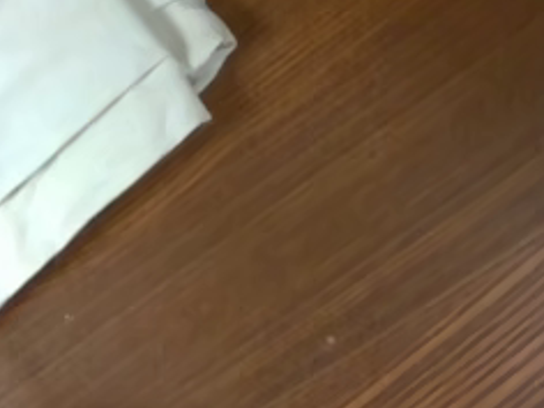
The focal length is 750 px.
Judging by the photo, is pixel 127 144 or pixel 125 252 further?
pixel 125 252

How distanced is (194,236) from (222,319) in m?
0.04

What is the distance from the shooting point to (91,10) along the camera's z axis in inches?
12.49

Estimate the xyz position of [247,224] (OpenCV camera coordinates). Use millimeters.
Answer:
(-12, 9, 349)

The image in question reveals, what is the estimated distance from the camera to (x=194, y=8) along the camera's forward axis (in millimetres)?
328

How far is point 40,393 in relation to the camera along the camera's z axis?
0.35m

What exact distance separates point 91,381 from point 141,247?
2.55 inches

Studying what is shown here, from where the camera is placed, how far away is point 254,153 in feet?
1.15

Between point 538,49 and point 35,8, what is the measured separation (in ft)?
0.76

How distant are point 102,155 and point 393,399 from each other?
0.17 metres

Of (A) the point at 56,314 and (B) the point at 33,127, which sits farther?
(A) the point at 56,314

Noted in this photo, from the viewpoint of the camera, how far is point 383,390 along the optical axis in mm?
343

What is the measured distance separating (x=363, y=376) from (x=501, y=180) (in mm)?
108

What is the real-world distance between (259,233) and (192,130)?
2.31 inches

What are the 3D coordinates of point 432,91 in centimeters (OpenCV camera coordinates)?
(7.4, -5.3, 34.9)

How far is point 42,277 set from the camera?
0.35 metres

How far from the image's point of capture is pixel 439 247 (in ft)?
1.13

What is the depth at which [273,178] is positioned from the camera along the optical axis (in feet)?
1.15

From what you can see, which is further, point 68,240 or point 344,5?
point 344,5

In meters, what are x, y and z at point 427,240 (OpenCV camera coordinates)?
(0.070, 0.016, 0.346)

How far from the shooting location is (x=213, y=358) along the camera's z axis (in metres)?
0.35
